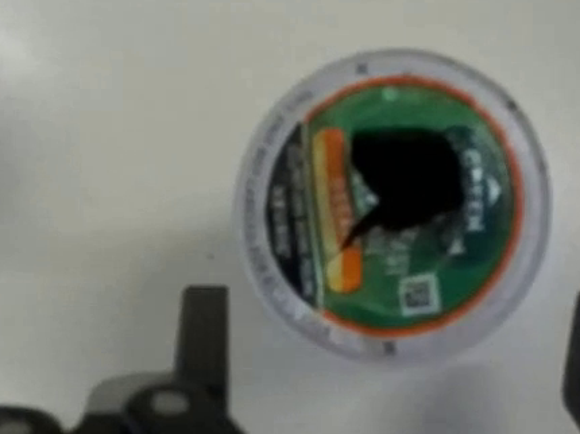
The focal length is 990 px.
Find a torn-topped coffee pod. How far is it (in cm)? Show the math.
Position in the image: (405, 251)
Edges: (236, 206), (551, 206)
Span in the image = 551 - 236 = 315 px
True span ≈ 4.8 cm
Depth = focal length * true span / span in the image = 990 * 4.8 / 315 = 15.1 cm
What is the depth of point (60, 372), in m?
0.224
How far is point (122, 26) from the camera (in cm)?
21.9
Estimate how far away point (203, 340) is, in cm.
14.3
